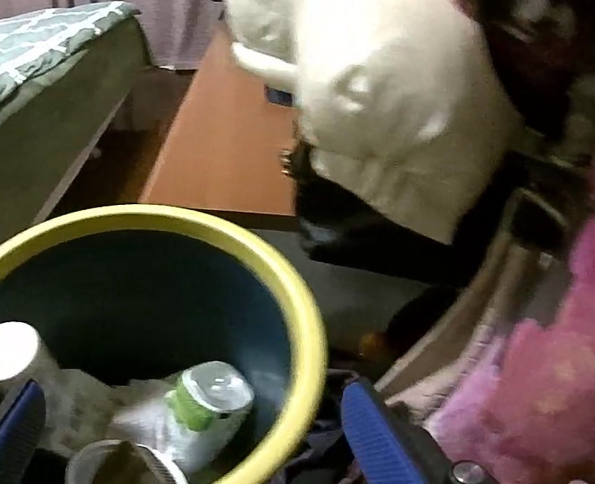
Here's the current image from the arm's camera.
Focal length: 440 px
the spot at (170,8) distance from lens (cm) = 239.2
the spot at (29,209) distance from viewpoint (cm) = 95.8
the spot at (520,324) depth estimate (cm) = 13.8
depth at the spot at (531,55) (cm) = 11.1
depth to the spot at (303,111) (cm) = 20.5
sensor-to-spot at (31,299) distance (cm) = 27.0
